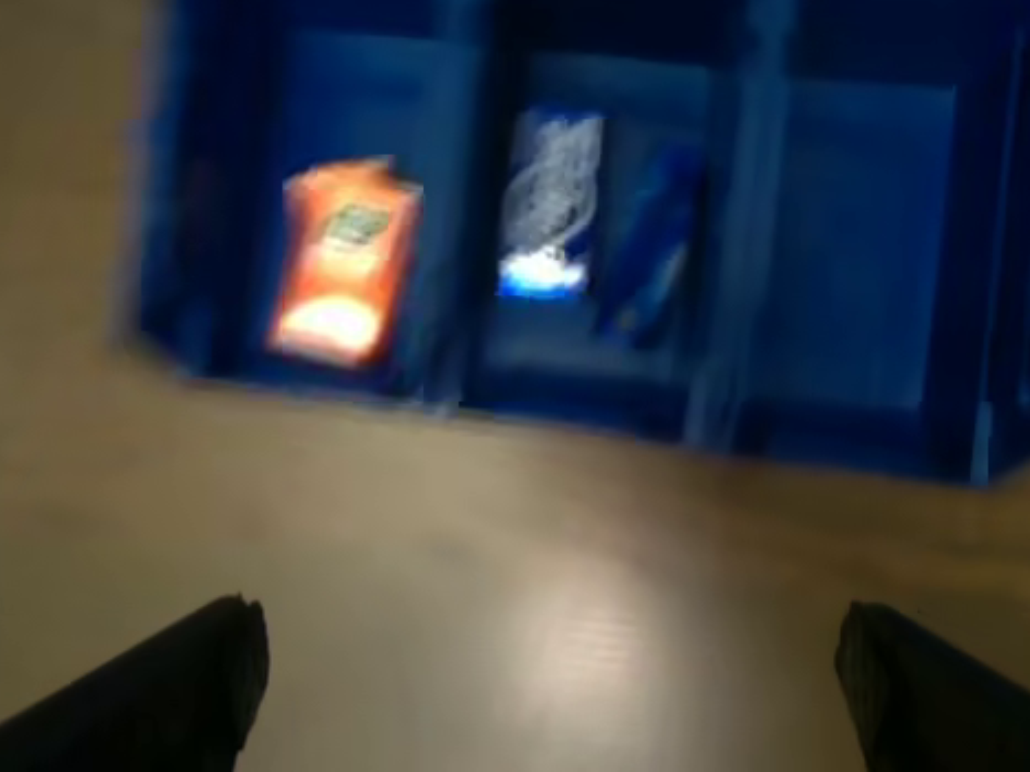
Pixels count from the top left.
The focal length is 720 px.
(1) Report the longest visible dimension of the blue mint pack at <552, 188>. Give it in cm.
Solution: Around 7.4 centimeters.
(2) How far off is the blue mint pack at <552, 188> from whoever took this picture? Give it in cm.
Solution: Around 27.9 centimeters.
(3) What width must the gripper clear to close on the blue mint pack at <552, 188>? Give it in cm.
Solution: Around 3.6 centimeters.
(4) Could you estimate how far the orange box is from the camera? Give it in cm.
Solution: Around 25.9 centimeters.
